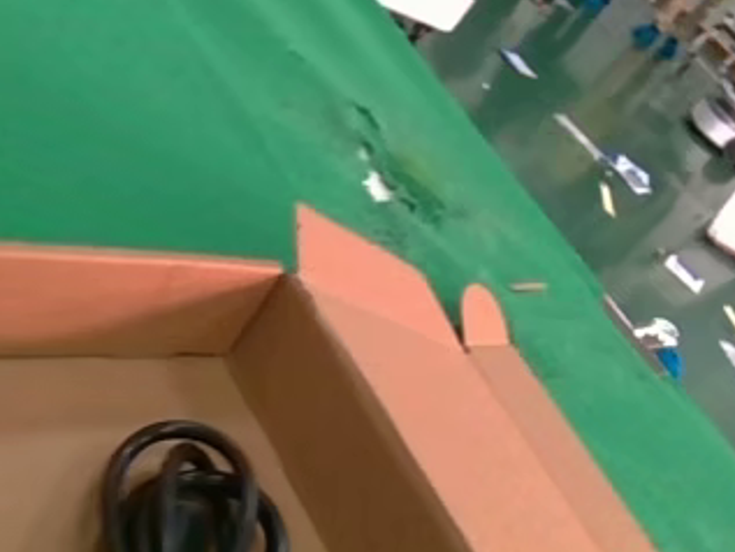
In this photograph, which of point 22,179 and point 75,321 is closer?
point 75,321

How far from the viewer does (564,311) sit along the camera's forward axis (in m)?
0.64

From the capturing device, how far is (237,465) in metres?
0.31

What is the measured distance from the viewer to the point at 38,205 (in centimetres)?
37.8

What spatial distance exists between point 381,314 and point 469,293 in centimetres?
13.2

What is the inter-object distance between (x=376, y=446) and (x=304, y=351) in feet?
0.16

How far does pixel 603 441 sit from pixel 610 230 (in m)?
2.87

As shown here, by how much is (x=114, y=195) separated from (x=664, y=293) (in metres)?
2.98

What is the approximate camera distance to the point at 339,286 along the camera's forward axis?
390 millimetres

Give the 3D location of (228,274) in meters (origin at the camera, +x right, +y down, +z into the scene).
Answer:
(-0.053, 0.000, 0.345)

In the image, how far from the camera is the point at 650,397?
62.0cm

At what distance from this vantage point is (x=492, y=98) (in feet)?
11.72

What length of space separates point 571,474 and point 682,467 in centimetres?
12.9

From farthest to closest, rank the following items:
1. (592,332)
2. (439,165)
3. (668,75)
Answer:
(668,75), (439,165), (592,332)

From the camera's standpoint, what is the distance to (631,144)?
4.34m

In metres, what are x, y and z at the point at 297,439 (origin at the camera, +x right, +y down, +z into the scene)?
(-0.027, 0.065, 0.354)

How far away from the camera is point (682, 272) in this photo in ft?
11.31

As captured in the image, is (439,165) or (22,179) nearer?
(22,179)

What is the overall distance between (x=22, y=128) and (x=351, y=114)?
0.29 m

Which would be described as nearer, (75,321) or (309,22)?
(75,321)

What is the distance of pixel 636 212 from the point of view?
11.996ft

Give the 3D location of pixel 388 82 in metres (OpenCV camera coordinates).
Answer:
(0.016, -0.154, 0.752)

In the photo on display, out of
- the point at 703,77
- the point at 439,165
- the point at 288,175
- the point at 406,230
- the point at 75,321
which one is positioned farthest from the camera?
the point at 703,77
